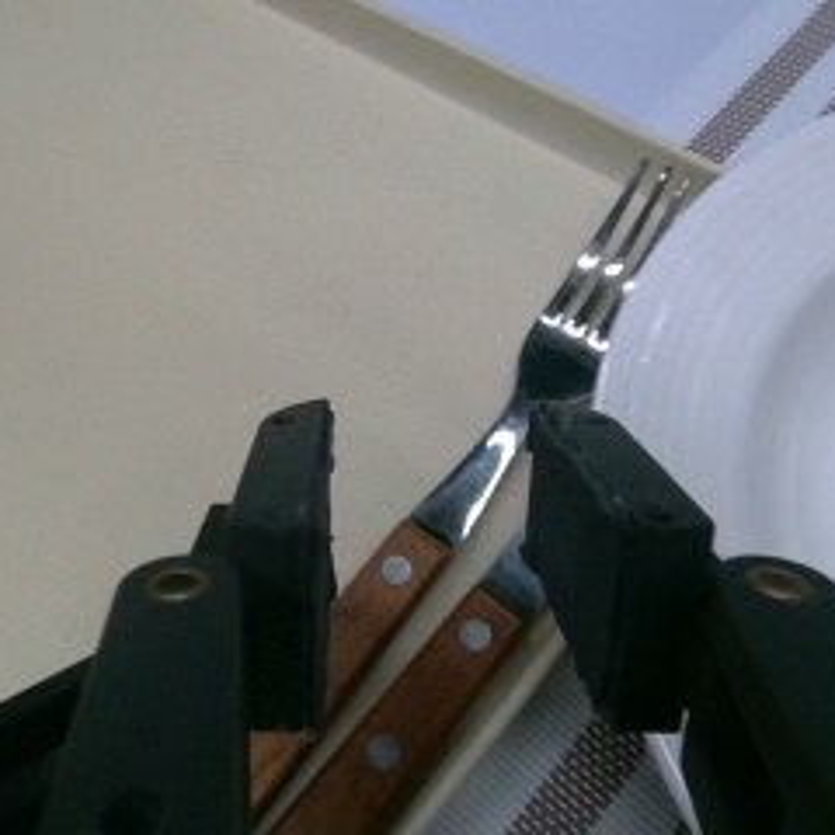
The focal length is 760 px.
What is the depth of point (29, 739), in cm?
6.0
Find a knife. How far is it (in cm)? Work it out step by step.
Pixel: (367, 784)
Opposite edges: (396, 682), (453, 728)
Size in the image = √((453 − 396)² + (728 − 682)²) = 73 px
Physical size ≈ 1.3 cm
Depth = focal length × physical size / size in the image = 760 × 1.3 / 73 = 13.5 cm
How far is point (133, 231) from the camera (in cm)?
21.5
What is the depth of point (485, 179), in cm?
20.9
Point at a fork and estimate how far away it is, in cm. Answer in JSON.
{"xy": [565, 342], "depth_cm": 18.0}
